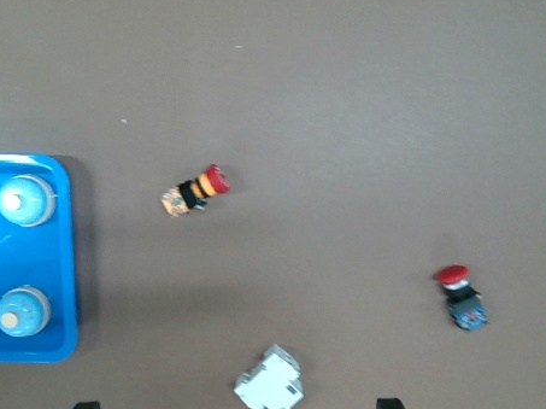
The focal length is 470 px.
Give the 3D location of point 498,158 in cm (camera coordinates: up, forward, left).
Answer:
(5.6, 58.0, -27.8)

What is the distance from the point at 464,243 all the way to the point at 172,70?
42.1 centimetres

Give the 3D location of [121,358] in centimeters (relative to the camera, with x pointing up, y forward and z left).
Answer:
(-20.7, 60.9, 20.3)

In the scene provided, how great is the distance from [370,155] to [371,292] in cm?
17.4

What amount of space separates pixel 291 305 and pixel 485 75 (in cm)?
37.0

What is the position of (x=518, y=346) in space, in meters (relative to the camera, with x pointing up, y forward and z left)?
(-0.186, 0.596, -0.322)

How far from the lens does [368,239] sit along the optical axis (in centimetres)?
59.0

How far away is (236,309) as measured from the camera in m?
0.600

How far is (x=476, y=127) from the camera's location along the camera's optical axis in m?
0.578

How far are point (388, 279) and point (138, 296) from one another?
0.326 m

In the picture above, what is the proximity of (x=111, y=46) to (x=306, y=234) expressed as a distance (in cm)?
33.2

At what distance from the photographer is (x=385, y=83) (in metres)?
0.576

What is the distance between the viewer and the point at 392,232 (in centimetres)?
58.8

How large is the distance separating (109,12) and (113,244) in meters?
0.283

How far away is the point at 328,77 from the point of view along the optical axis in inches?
22.72

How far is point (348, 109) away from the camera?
0.579 meters

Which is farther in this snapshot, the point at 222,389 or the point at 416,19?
the point at 222,389

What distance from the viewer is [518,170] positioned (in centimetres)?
58.0

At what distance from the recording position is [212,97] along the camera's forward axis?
1.908 feet
